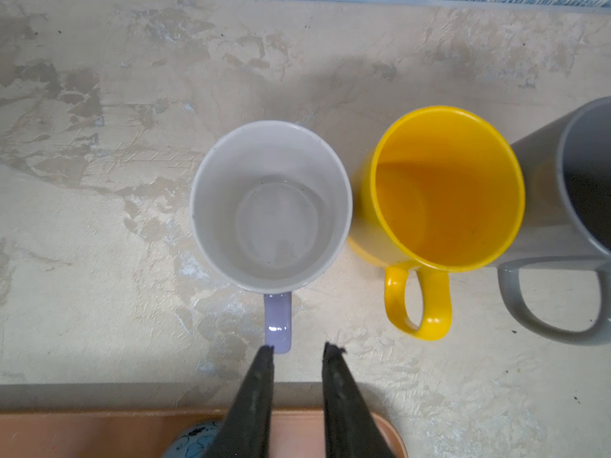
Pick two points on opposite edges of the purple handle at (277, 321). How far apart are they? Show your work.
Real size ≈ 3.4 cm
Endpoints: (277, 293), (279, 353)
Size in the image = √((279 − 277)² + (353 − 293)²) = 60 px
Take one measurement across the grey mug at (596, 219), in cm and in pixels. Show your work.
Real size ≈ 11.4 cm
Endpoints: (596, 100), (596, 344)
Size in the image = 344 − 100 = 244 px
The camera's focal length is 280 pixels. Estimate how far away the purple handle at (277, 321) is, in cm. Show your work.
Distance = focal length × real size / size in the image = 280 × 3.4 / 60 = 15.9 cm
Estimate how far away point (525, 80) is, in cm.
26.8
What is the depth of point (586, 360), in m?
0.225
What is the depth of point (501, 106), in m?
0.261
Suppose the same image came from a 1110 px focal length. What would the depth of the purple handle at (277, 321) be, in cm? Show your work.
Distance = focal length × real size / size in the image = 1110 × 3.4 / 60 = 62.9 cm
